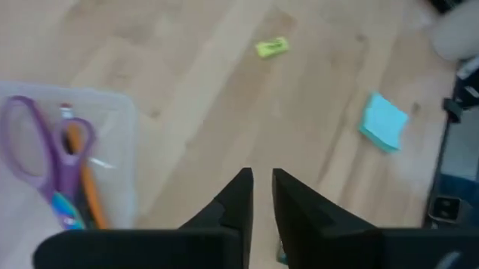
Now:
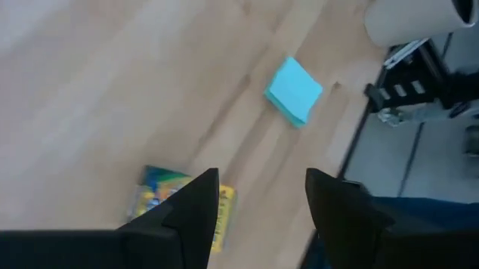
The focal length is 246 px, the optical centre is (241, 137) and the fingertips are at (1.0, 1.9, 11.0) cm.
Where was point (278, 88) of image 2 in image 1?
[371, 123]
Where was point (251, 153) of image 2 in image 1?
[356, 183]
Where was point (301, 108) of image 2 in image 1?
[391, 137]
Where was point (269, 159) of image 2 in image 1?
[371, 185]
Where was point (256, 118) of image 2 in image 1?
[355, 151]
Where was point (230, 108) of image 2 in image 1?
[335, 147]
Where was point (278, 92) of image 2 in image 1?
[370, 127]
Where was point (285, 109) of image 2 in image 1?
[379, 140]
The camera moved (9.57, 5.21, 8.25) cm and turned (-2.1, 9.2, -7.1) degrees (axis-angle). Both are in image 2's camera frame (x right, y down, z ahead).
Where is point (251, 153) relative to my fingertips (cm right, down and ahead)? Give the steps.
Match in image 1: (356, 183)
Lens distortion: small
Corrected for the turn = (356, 183) rotated by (2.1, -9.2, 7.1) degrees = (305, 182)
Disparity in x = 305 - 251 = 54 px
Pixels from centre = 305 - 241 = 64 px
Depth = (focal length × move right - pixels from centre × move ahead) / disparity = (246 × 9.57 - 64 × 8.25) / 54 = (2354.22 - 528) / 54 = 1826.22 / 54 = 33.8 cm
Right of the camera = (x - centre x) × depth / focal length = (251 - 241) × 33.8 / 246 = 1.4 cm
Down from the camera = (y - centre y) × depth / focal length = (153 - 137) × 33.8 / 246 = 2.2 cm
From the fingertips = (right, down, depth) - fingertips = (1.4, 2.2, 33.8) - (1.0, 1.9, 11.0) = (0.4, 0.3, 22.8) cm
If I closed now, would that point be between the fingertips? no
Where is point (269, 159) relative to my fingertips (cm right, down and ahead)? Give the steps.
Match in image 1: (371, 185)
Lens distortion: small
Corrected for the turn = (371, 185) rotated by (2.1, -9.2, 7.1) degrees = (318, 185)
Disparity in x = 318 - 269 = 49 px
Pixels from centre = 318 - 241 = 77 px
Depth = (focal length × move right - pixels from centre × move ahead) / disparity = (246 × 9.57 - 77 × 8.25) / 49 = (2354.22 - 635.25) / 49 = 1718.97 / 49 = 35.1 cm
Right of the camera = (x - centre x) × depth / focal length = (269 - 241) × 35.1 / 246 = 4.0 cm
Down from the camera = (y - centre y) × depth / focal length = (159 - 137) × 35.1 / 246 = 3.1 cm
From the fingertips = (right, down, depth) - fingertips = (4.0, 3.1, 35.1) - (1.0, 1.9, 11.0) = (3.0, 1.2, 24.1) cm
If I closed now, would that point be between the fingertips? no
